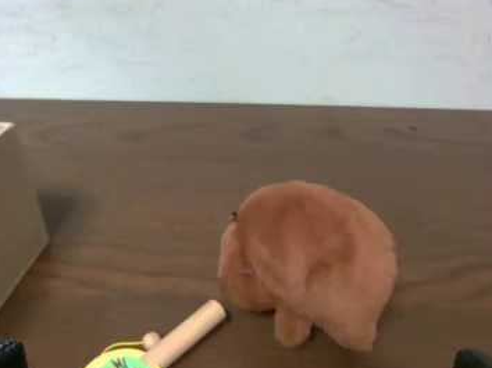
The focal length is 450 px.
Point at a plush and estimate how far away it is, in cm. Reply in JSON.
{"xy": [309, 257], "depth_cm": 24.6}
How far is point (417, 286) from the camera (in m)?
0.320
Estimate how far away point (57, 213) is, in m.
0.392
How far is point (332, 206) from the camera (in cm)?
25.3
